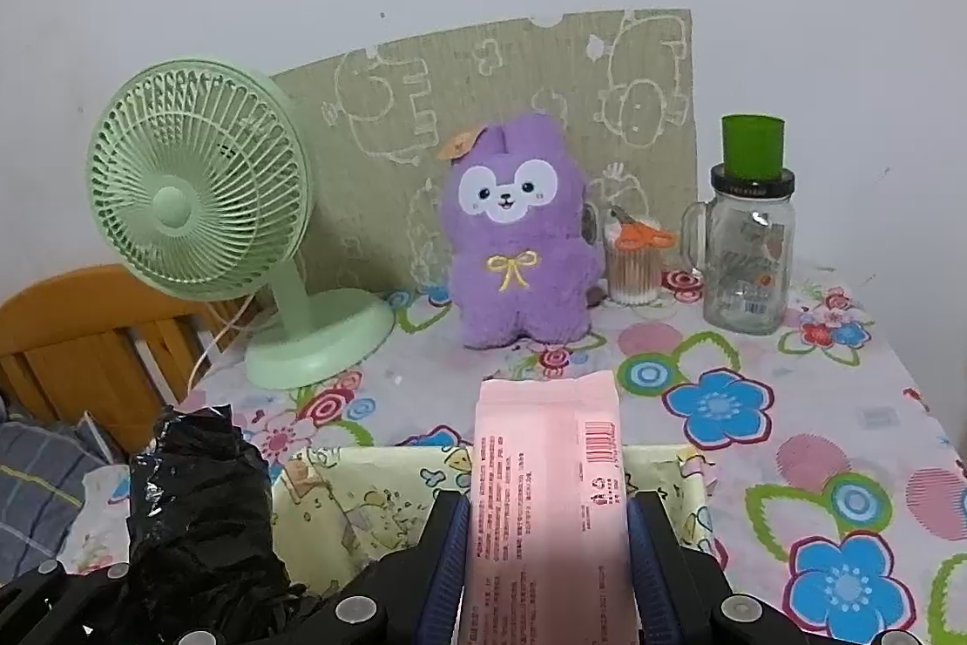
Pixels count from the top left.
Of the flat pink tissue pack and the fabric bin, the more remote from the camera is the fabric bin.
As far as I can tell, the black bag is 9.8 cm from the camera.
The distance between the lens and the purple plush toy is 44.5 cm.
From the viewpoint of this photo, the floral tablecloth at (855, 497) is 29.3 cm away.
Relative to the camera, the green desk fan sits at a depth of 33.1 cm.
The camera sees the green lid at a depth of 36.8 cm.
